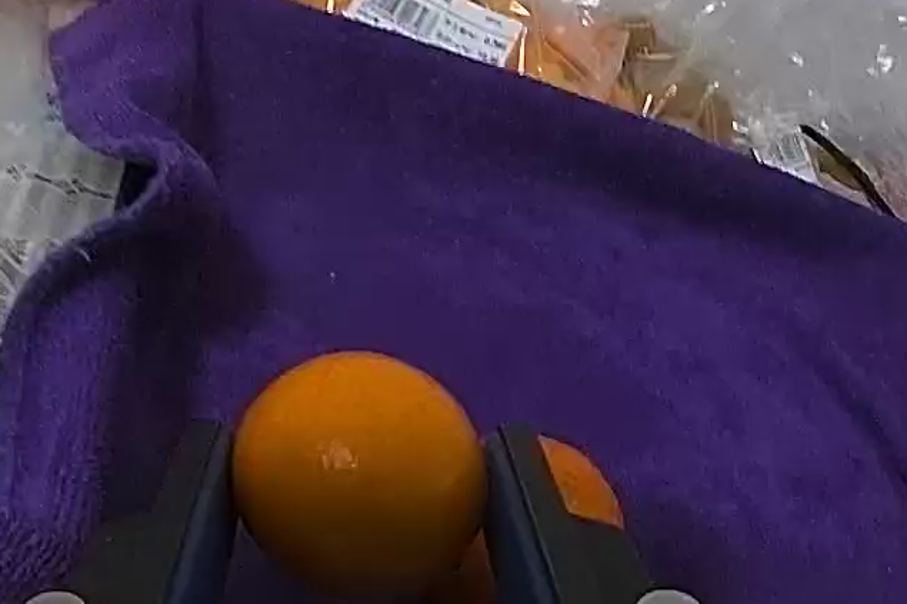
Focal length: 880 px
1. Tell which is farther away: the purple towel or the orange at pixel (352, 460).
The purple towel is further away.
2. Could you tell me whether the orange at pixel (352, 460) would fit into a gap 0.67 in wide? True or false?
false
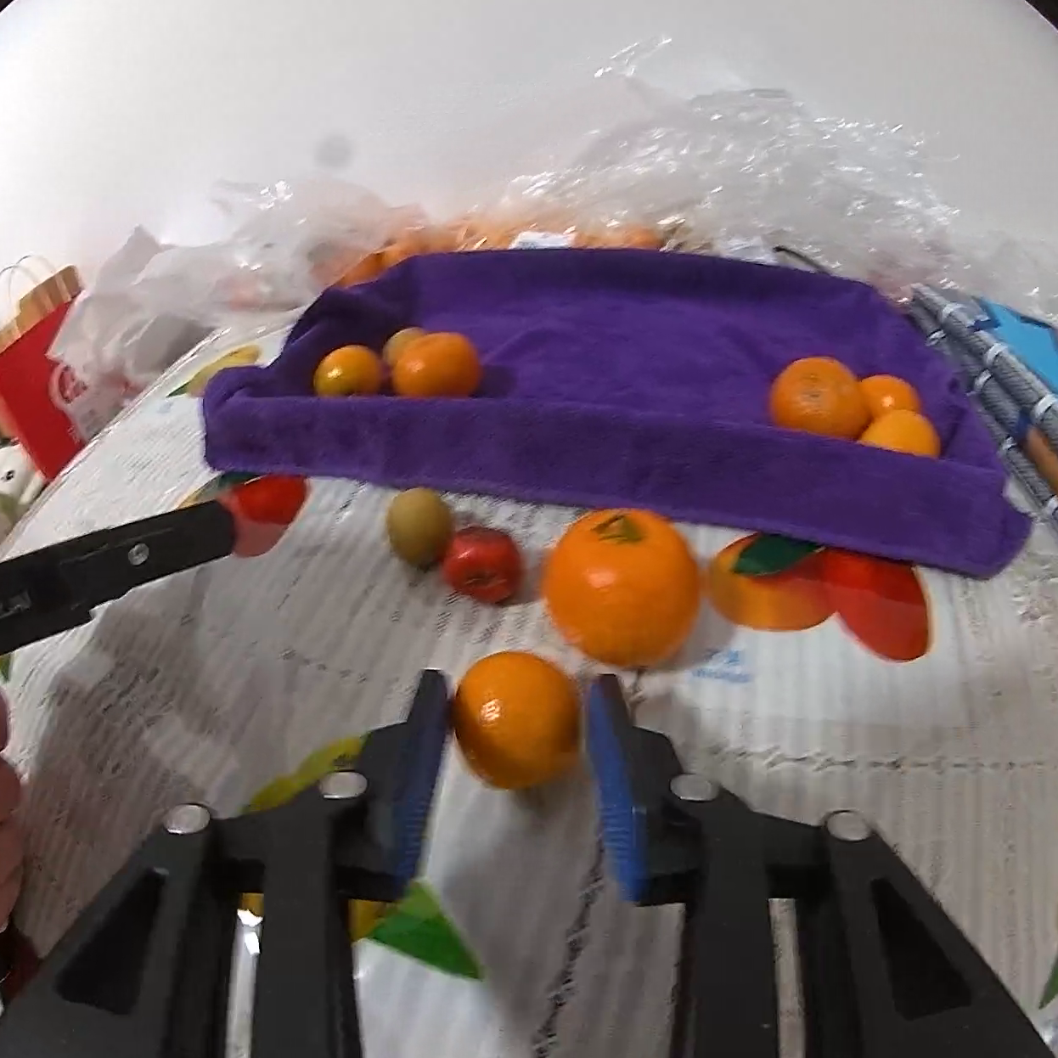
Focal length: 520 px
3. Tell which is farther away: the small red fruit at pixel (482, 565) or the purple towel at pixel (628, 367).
The purple towel is further away.
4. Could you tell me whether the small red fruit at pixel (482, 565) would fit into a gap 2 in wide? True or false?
true
